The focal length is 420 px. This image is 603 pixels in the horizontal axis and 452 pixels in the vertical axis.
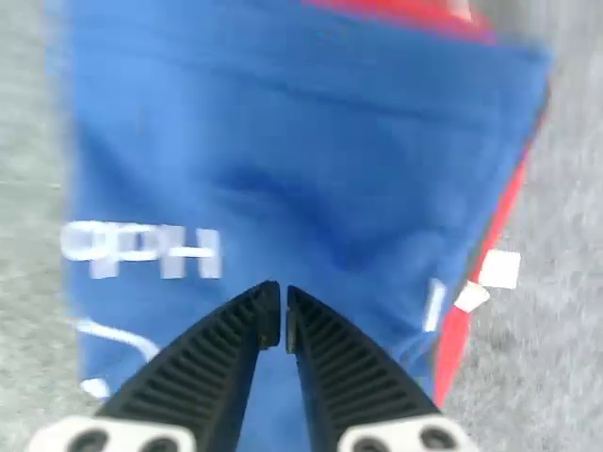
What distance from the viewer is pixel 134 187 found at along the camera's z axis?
16.7 centimetres

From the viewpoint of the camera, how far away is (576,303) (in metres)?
0.233

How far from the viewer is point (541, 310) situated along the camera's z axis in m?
0.234

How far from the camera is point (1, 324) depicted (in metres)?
0.232

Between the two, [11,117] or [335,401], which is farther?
[11,117]

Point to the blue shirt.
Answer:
[301, 169]

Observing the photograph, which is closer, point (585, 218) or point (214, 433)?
point (214, 433)

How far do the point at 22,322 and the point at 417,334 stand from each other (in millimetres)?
211

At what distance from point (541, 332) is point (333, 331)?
0.590 ft

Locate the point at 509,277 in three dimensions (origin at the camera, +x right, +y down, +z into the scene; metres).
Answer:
(0.084, 0.022, 0.181)

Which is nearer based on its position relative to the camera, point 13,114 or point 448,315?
point 448,315

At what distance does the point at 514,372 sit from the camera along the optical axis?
0.797 feet

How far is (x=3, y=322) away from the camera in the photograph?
0.232 meters

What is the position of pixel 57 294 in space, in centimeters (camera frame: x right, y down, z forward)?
(-13.5, 3.6, 22.7)

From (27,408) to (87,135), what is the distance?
0.183 meters

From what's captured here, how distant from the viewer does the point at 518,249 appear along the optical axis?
8.83 inches

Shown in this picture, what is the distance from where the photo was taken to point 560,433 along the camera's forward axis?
250 mm

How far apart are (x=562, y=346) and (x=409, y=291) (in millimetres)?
139
